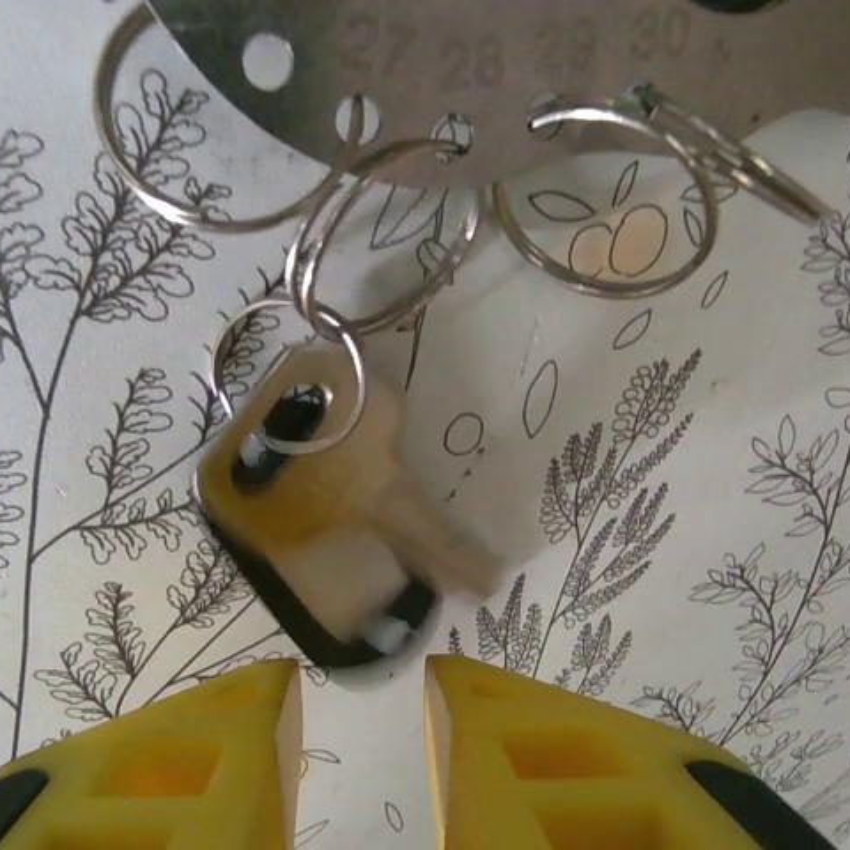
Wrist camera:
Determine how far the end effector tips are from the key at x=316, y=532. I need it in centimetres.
2.2

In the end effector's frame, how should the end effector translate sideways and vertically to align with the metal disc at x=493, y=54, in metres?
0.013 right, then 0.076 up

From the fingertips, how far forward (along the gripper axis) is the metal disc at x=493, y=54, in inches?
0.4

